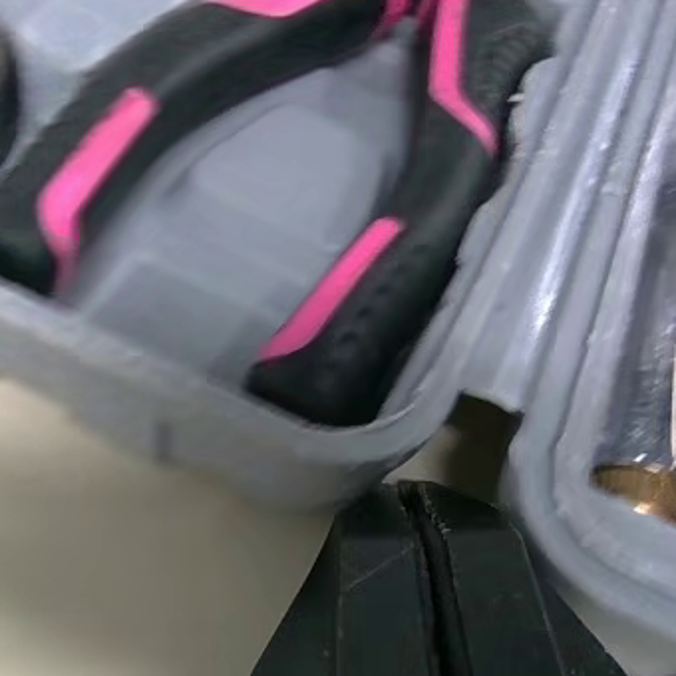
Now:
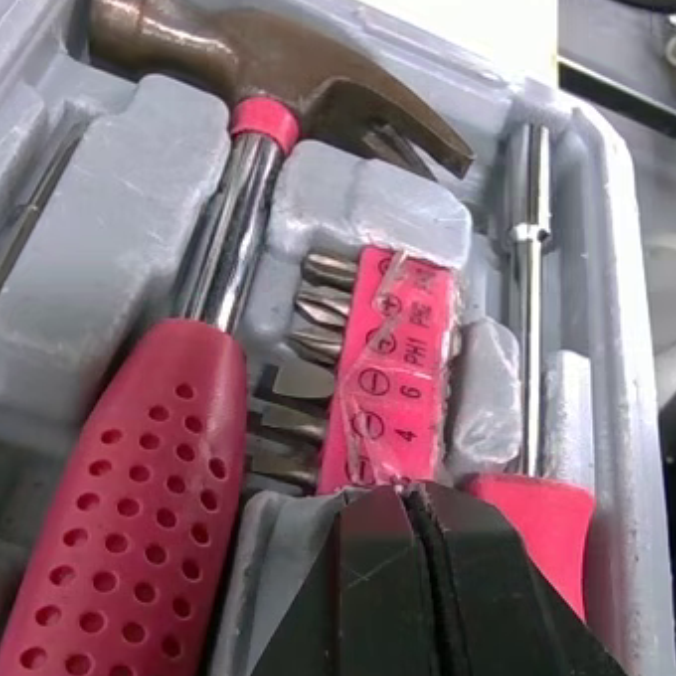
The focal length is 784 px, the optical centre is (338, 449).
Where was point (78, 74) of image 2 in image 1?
out of view
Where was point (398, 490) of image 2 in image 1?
on the gripper
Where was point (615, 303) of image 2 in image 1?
out of view
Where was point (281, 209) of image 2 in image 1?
out of view
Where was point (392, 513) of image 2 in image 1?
on the gripper
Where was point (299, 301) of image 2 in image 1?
out of view
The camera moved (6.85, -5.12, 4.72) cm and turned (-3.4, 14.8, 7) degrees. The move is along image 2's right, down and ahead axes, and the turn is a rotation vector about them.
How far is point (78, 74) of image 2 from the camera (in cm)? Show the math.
Same point in image 1: out of view, so can't triangulate
Depth ≈ 12.7 cm
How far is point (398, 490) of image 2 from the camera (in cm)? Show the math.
Same point in image 1: it moves with the camera, so can't triangulate
Depth ≈ 9.7 cm
